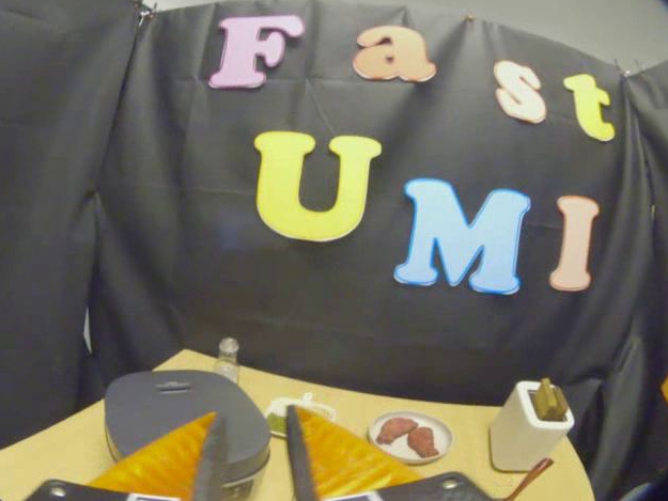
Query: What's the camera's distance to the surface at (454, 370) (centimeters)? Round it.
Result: 95 cm
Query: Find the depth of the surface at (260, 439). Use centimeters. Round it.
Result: 40 cm
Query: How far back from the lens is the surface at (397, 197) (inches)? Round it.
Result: 36 in
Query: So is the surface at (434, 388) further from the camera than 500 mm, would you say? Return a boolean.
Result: true
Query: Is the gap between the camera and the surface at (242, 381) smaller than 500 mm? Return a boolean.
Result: false
